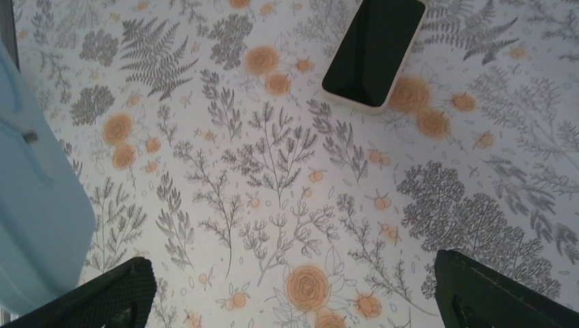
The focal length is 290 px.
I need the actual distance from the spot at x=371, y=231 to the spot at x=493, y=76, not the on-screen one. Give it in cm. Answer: 20.7 cm
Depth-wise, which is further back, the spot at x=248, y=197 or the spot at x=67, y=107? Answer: the spot at x=67, y=107
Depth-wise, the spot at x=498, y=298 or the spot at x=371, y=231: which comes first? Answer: the spot at x=498, y=298
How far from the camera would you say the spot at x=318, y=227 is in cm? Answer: 28.4 cm
